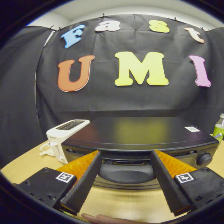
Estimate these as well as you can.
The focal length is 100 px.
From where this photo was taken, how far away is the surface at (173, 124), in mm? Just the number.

237

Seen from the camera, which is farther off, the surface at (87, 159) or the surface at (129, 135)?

surface at (129, 135)

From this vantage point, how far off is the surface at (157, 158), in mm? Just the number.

105

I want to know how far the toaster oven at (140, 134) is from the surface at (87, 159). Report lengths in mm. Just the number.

132

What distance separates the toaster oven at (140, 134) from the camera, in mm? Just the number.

205

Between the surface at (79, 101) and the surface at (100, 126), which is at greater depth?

surface at (79, 101)

